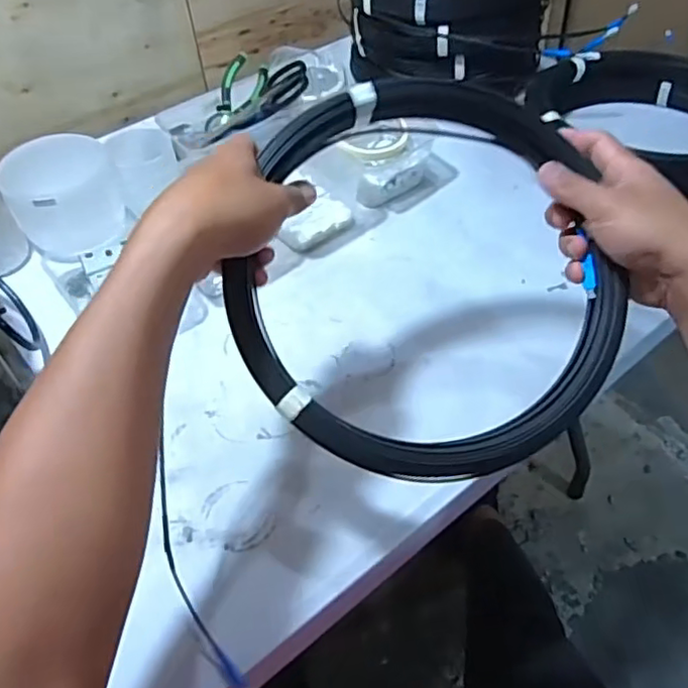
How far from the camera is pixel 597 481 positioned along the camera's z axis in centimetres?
127.9

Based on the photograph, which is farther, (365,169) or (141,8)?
(141,8)

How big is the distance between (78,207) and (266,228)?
0.440 m

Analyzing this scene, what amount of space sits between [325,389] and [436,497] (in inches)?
5.83

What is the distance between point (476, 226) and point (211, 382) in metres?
0.368

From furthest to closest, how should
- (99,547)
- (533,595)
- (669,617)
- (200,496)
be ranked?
(669,617), (533,595), (200,496), (99,547)

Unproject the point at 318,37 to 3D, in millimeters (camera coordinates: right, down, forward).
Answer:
(-48, -574, 1172)

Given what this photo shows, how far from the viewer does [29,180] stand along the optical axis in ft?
2.275

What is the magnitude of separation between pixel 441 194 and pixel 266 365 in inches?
18.38

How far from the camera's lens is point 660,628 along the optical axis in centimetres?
107.9

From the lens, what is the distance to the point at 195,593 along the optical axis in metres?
0.458

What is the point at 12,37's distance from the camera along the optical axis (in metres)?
0.879

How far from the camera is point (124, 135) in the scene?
752 millimetres

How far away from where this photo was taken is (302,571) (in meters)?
0.468

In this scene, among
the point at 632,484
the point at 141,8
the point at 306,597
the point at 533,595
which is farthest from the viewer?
the point at 632,484

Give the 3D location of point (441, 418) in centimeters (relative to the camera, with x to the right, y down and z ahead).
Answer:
(8.7, 6.6, 55.9)

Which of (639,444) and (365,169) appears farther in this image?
(639,444)

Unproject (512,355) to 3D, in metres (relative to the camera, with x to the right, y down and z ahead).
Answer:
(0.162, 0.011, 0.599)

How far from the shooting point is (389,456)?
41.2 cm

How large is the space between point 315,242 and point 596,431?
913 mm

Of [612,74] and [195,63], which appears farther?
[195,63]

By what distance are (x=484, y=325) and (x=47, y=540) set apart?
461mm

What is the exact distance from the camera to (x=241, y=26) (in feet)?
3.651
